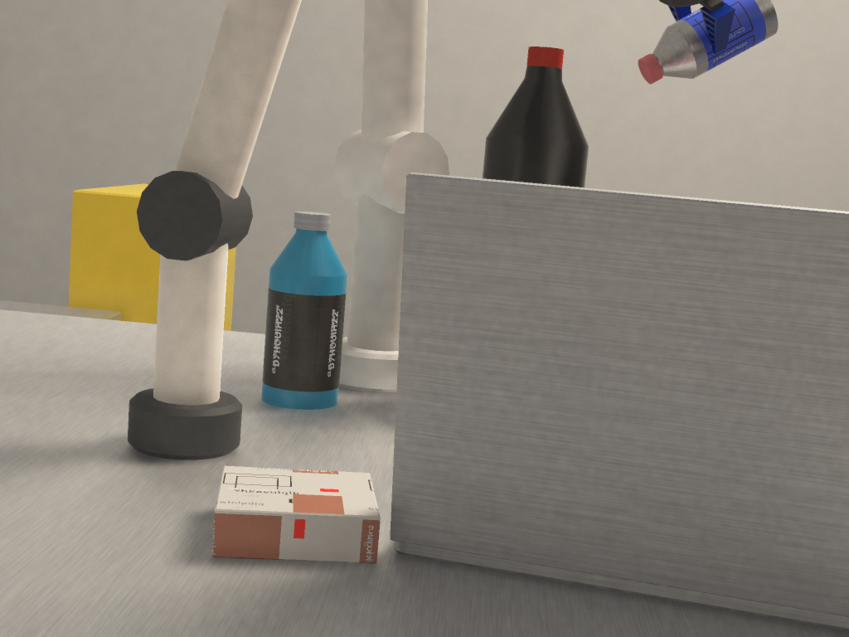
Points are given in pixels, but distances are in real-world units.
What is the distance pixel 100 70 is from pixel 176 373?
149.27 inches

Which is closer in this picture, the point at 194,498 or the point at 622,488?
the point at 622,488

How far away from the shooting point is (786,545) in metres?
0.581

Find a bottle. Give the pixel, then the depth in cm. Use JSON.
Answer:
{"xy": [305, 319], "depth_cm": 95.1}

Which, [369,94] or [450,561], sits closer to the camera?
[450,561]

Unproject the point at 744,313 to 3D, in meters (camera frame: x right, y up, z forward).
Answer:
(0.153, 0.002, 0.558)

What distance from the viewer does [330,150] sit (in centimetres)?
428.6

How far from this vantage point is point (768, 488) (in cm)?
57.7

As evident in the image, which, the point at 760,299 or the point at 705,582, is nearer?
the point at 760,299

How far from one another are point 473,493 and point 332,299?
1.213 ft

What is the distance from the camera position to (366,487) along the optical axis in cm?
67.1

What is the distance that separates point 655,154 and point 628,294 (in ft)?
12.259

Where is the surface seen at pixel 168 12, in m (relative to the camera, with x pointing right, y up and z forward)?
(-0.933, 1.117, 4.265)

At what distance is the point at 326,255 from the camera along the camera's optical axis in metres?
0.959

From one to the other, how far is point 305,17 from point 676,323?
385.7 cm

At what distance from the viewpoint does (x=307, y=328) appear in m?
0.952

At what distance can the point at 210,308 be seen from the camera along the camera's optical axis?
792 millimetres

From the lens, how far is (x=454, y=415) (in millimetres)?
610
